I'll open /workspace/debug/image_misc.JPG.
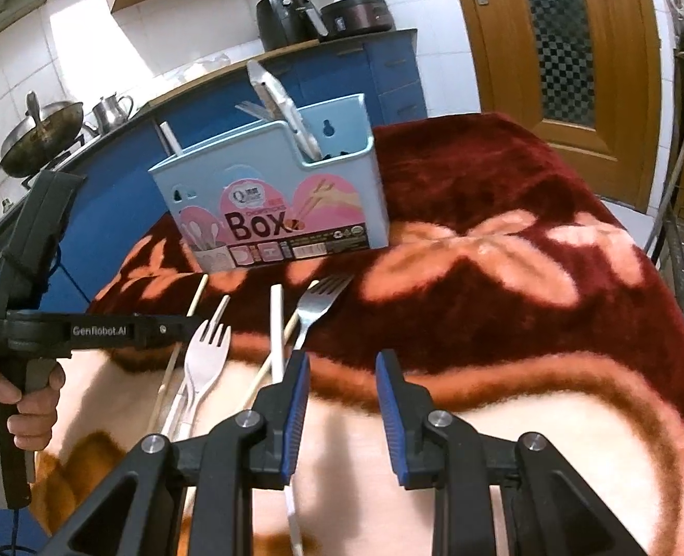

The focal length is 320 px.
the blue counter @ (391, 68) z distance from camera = 115 cm
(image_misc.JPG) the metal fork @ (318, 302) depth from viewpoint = 20 cm
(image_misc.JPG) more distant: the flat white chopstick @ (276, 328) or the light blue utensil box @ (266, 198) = The light blue utensil box
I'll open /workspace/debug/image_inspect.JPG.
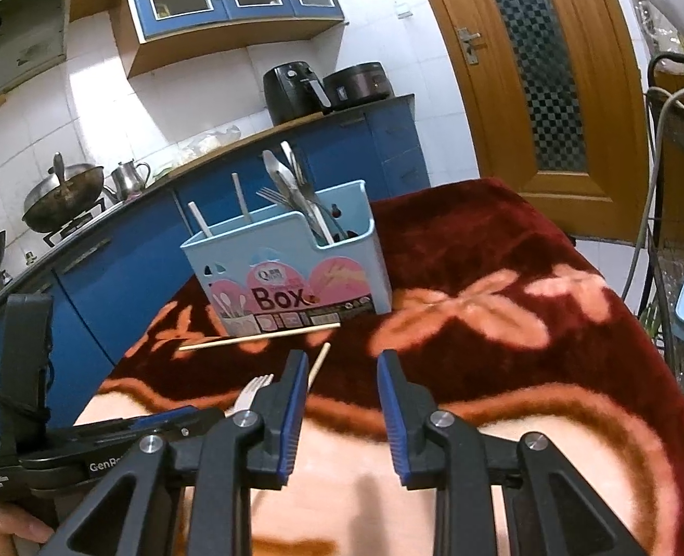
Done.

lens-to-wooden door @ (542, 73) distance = 94 cm
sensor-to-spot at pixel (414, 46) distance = 122 cm
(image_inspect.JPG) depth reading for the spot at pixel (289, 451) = 7 cm
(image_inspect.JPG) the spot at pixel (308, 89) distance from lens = 116 cm
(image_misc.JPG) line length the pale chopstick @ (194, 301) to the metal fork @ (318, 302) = 12 cm
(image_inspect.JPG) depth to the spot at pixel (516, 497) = 6 cm
